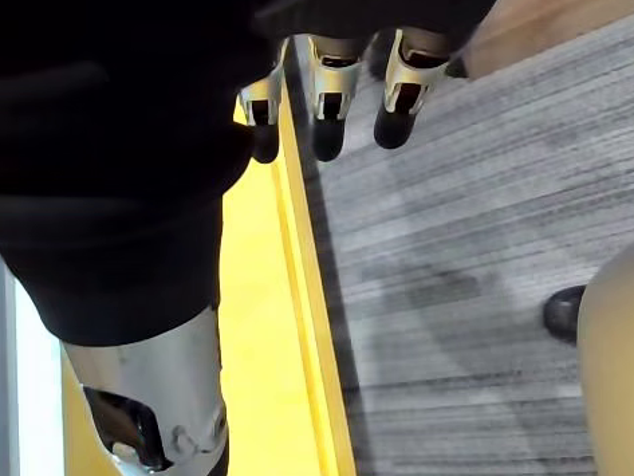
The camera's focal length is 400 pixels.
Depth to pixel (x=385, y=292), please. 0.659 m
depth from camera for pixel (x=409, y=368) 0.625 m
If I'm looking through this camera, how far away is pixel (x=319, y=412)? 0.468 m
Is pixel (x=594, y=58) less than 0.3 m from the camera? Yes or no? No
